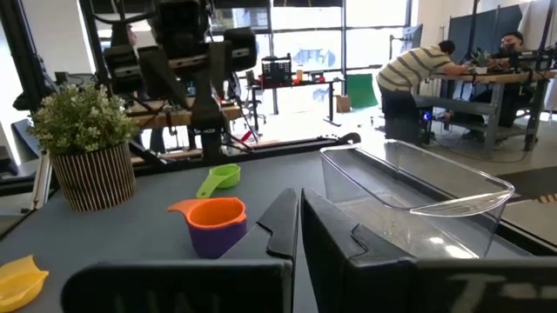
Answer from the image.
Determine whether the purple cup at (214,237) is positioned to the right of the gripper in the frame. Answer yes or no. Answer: no
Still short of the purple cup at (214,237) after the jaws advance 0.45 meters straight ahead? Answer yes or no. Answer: no
